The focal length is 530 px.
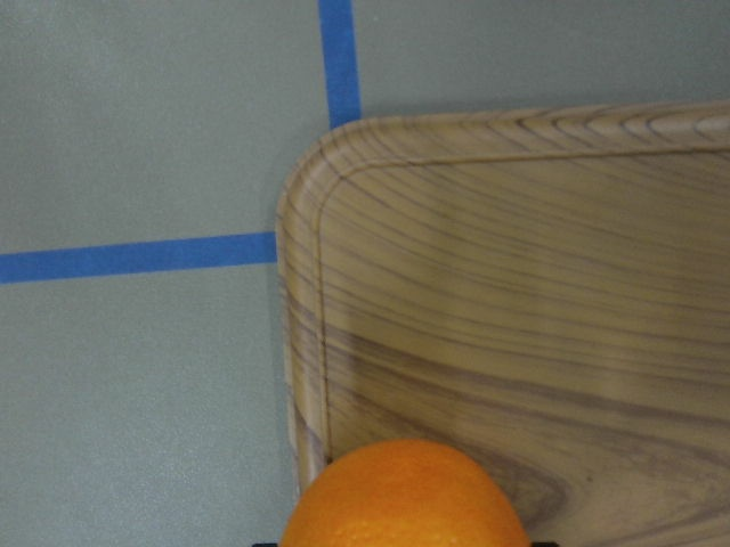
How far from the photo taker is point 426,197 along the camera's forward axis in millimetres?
150

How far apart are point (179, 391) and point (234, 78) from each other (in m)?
0.10

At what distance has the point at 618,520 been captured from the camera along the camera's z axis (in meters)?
0.16

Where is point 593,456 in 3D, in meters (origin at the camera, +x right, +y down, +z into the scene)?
(0.067, 0.053, 0.157)

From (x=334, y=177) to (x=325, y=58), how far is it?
0.04 metres

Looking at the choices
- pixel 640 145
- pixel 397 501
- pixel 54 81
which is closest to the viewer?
pixel 397 501

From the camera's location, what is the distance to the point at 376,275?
15.4cm

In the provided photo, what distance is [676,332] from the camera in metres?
0.15

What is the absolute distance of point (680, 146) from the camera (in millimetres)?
142

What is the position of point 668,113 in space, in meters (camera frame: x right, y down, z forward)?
(0.082, -0.044, 0.143)

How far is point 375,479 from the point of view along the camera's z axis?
129 mm

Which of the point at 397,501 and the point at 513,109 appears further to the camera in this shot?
the point at 513,109

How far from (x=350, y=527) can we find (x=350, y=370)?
0.05 m

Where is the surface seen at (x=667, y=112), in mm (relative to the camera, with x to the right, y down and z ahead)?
(82, -45, 143)

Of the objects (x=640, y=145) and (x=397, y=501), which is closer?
(x=397, y=501)

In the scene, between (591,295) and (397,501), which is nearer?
(397,501)

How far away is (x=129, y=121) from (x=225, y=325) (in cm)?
6.9

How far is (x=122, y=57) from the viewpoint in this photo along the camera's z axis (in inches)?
6.31

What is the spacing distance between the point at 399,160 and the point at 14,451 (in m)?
0.16

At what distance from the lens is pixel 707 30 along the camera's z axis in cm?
14.6

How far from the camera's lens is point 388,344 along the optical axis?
15.7 centimetres

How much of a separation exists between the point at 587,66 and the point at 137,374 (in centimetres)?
16.7

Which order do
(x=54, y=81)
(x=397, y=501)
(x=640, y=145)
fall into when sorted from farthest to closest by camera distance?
(x=54, y=81)
(x=640, y=145)
(x=397, y=501)
